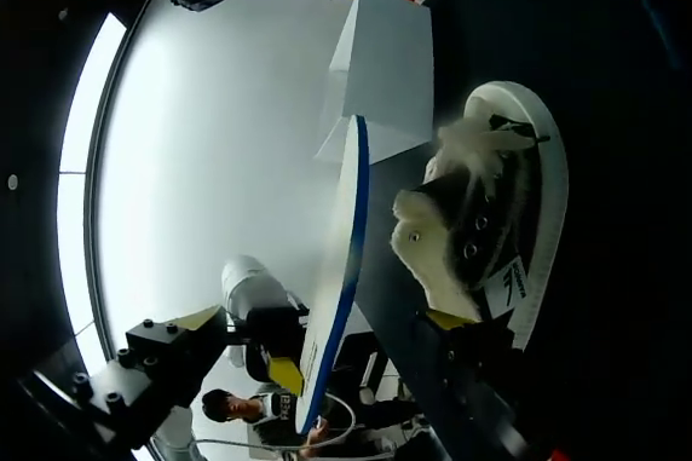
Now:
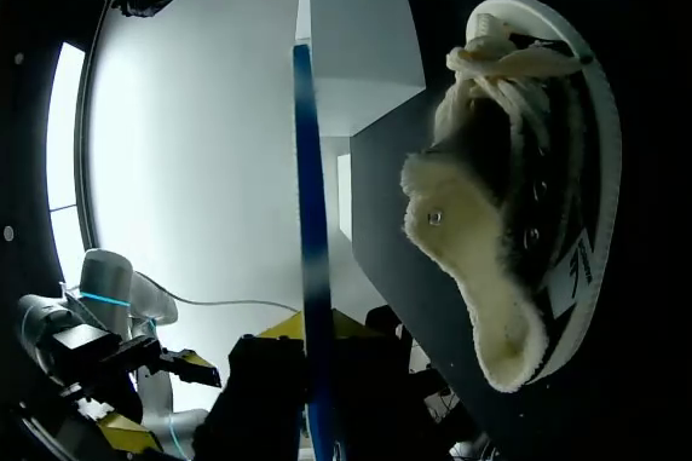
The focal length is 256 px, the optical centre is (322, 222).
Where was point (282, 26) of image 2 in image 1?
[317, 49]
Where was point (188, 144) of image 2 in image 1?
[206, 143]
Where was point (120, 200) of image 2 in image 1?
[129, 180]
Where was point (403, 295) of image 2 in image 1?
[382, 314]
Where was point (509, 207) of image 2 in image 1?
[454, 229]
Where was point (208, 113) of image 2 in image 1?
[232, 117]
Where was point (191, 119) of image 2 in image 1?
[214, 119]
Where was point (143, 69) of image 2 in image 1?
[178, 60]
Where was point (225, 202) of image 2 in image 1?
[230, 206]
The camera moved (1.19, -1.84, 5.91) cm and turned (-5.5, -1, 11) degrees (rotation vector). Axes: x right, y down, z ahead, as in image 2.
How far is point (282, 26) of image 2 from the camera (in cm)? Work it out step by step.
Same point in image 1: (317, 49)
Lens distortion: too large to triangulate
Depth: about 121.8 cm
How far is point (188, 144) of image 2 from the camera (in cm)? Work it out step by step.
Same point in image 1: (206, 143)
Lens distortion: too large to triangulate
Depth: about 133.5 cm
